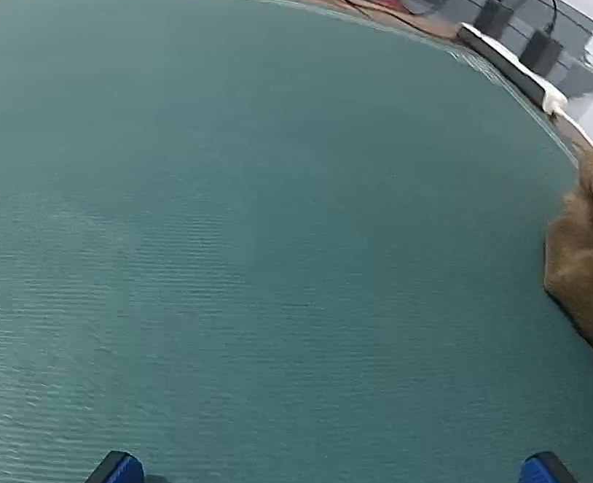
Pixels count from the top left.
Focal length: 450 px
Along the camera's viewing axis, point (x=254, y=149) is 268 mm out.
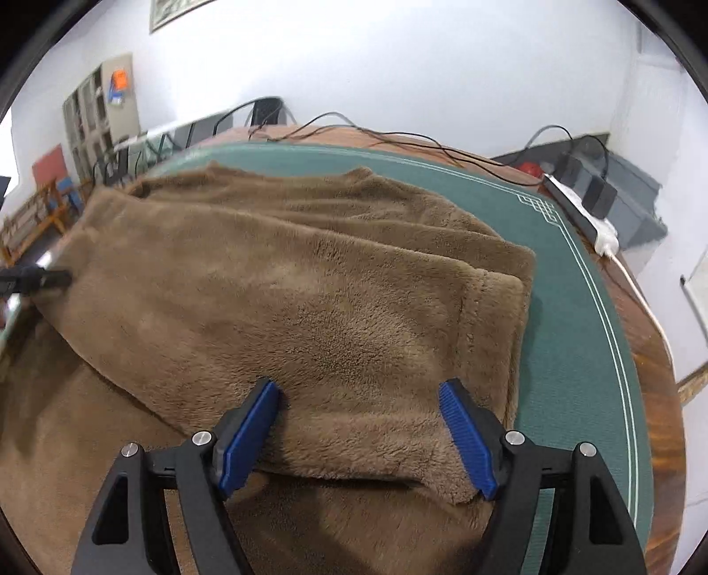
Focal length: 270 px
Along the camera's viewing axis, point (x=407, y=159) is 370 mm out.
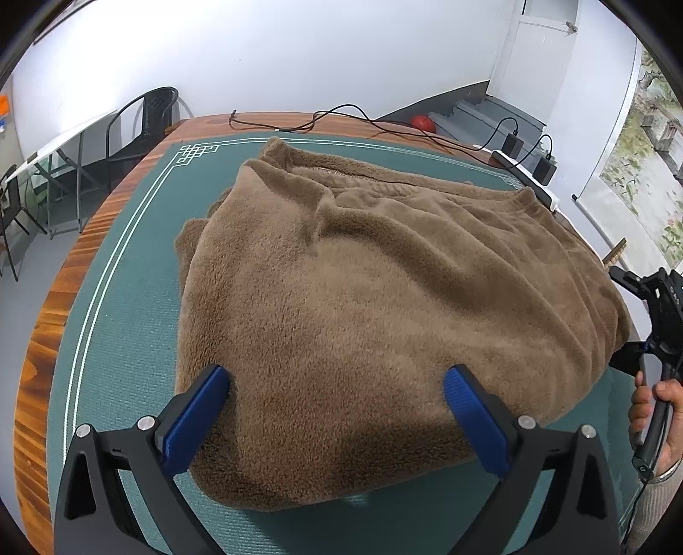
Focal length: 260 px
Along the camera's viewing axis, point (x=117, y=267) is 185 mm out.
